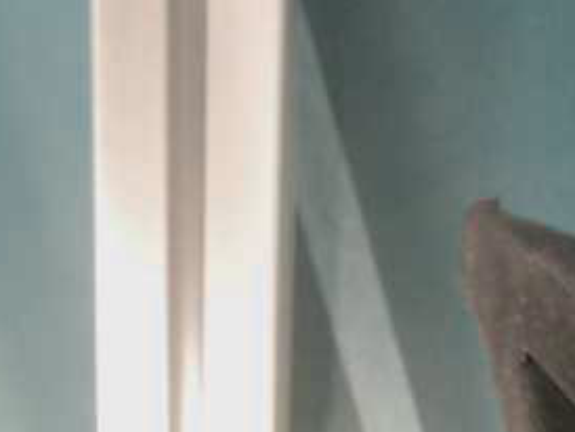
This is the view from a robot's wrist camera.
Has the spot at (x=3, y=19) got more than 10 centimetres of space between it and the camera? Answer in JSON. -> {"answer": true}
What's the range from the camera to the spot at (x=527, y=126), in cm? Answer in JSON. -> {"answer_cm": 25.9}
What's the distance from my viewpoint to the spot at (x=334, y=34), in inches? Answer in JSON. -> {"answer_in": 10.0}
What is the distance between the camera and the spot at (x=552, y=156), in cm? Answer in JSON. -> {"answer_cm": 26.1}
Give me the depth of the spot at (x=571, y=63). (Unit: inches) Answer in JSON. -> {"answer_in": 10.0}
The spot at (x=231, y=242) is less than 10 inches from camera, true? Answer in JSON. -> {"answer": true}
